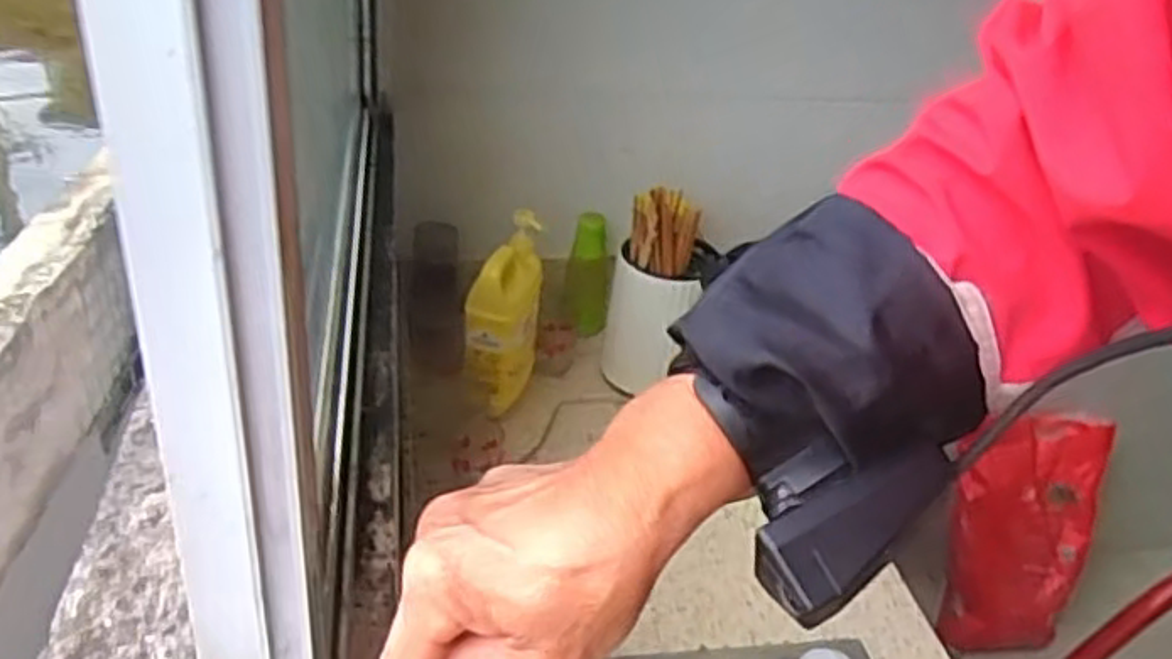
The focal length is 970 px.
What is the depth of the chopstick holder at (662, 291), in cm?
136.2
